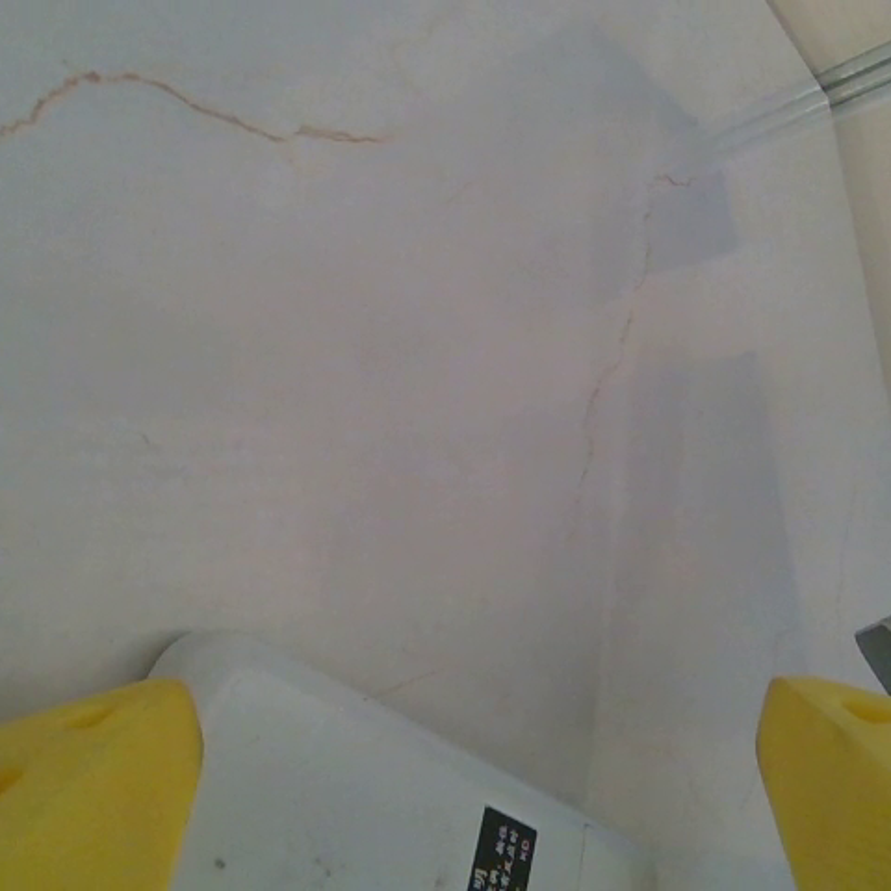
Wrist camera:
> From the fingertips, how would one move along the gripper's axes to arrive at the black label at (507, 843)?
Right 0.2 inches, then down 2.1 inches, then forward 0.8 inches.
